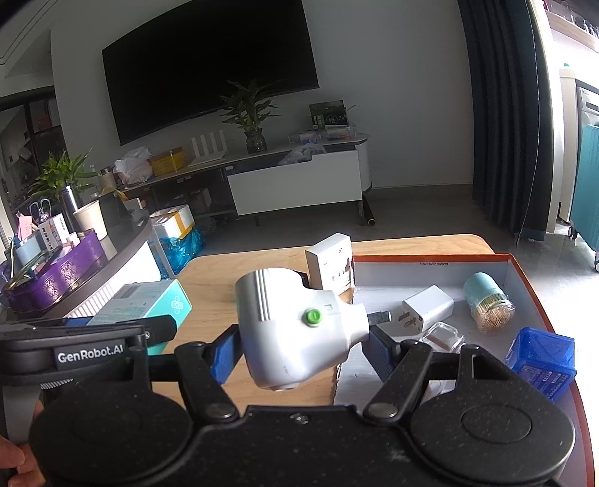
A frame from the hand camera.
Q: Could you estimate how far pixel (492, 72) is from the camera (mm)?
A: Approximately 813 mm.
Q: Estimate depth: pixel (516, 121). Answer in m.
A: The camera is 0.793 m from pixel (516, 121).
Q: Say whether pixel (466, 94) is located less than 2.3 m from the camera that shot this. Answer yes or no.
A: yes
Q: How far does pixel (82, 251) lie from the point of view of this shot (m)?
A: 0.460 m from the camera.
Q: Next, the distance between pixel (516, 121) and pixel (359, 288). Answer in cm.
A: Around 111.7 cm, point to point.
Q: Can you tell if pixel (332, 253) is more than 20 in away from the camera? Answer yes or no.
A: no
